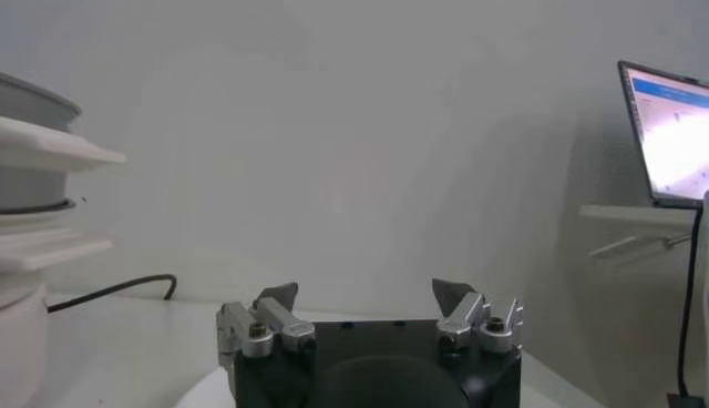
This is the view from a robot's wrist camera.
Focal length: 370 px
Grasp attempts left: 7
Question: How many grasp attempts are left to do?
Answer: There are 7 grasp attempts left.

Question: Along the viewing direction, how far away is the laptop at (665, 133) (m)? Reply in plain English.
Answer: Around 0.555 metres.

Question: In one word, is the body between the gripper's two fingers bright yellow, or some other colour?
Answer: Black

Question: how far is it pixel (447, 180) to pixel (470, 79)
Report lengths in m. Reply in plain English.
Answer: 0.167 metres

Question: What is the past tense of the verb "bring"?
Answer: The past tense of "bring" is "brought".

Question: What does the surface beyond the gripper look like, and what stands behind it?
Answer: It is a plain white surface with a pale wall behind it.

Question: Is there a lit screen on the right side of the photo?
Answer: Yes, there is a lit screen on the right.

